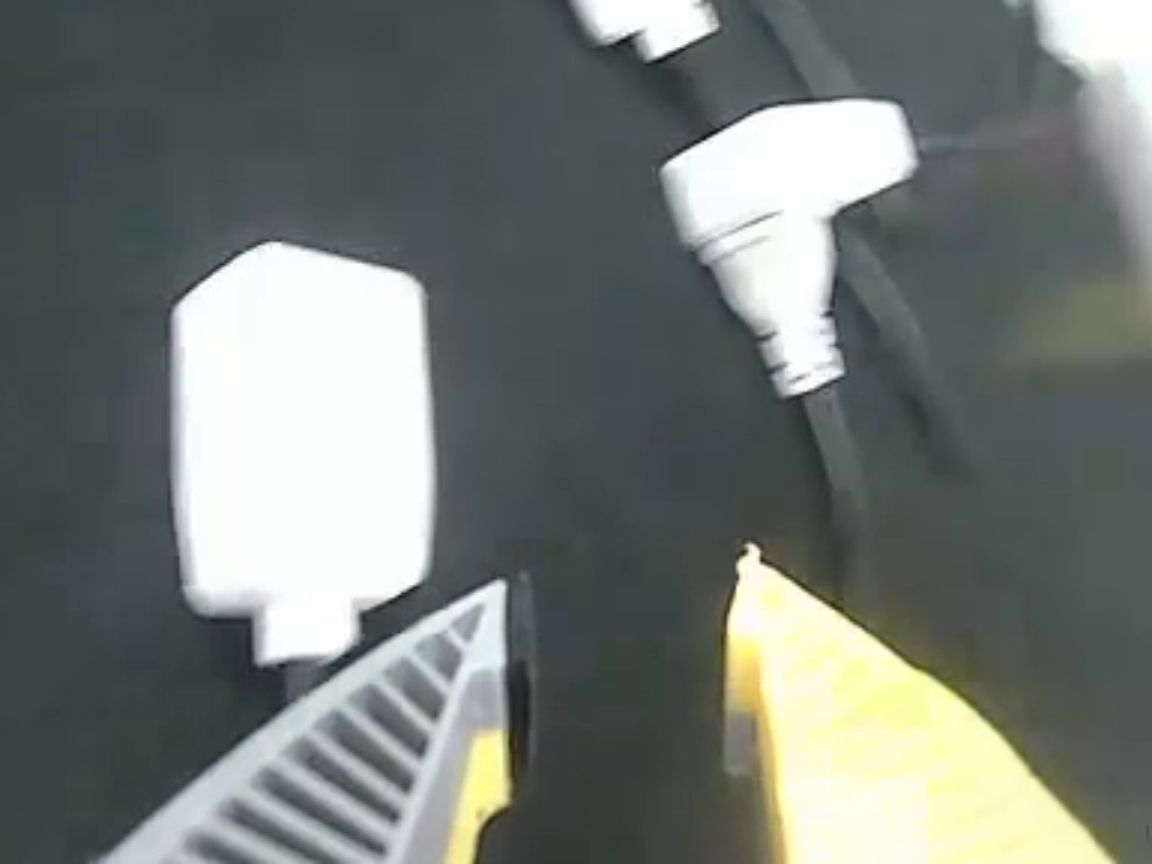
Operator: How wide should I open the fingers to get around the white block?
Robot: About 0.036 m across.
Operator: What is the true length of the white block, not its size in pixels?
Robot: Looks like 0.057 m.
